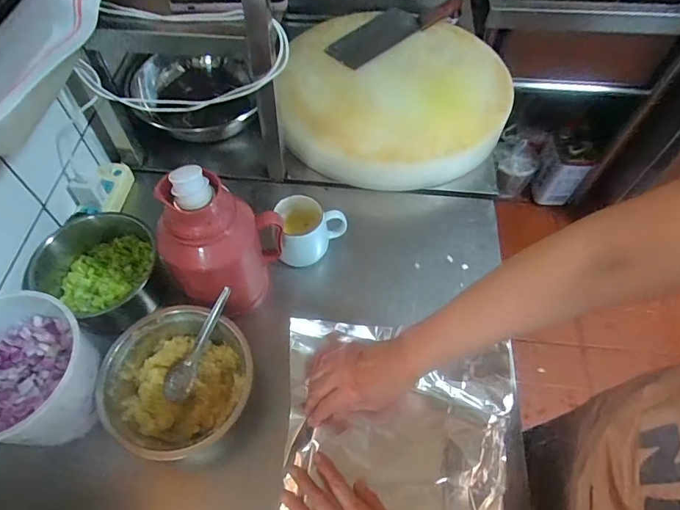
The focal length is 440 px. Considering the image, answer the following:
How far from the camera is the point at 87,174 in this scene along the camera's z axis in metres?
0.690

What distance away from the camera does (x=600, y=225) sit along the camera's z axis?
0.375m

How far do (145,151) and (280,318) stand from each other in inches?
16.58

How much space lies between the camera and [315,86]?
83.2cm

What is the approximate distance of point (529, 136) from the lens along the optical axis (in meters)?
1.725

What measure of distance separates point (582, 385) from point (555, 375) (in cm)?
8.2

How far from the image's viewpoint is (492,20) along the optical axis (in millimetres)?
1158

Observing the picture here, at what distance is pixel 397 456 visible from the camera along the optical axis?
1.781ft

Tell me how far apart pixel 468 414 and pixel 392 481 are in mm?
130

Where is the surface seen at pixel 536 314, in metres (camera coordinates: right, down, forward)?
(0.184, 0.057, 0.424)

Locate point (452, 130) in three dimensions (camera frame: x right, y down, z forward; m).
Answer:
(0.206, -0.228, 0.828)

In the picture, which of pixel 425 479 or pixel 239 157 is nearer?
pixel 425 479

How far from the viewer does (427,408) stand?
577 millimetres

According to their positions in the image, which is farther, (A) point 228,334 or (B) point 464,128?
(B) point 464,128

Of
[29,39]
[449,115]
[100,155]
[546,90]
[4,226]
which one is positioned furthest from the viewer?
[546,90]

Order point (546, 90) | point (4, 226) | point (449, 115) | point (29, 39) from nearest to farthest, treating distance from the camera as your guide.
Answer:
point (29, 39)
point (4, 226)
point (449, 115)
point (546, 90)

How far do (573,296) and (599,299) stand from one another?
20 mm

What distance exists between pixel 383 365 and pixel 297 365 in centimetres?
13.5

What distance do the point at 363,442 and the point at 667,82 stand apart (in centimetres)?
141.4

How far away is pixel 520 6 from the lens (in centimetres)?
114.6

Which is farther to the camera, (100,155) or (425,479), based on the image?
(100,155)

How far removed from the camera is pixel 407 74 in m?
0.883

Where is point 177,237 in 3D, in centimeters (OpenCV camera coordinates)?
(-20.0, -2.1, 52.0)
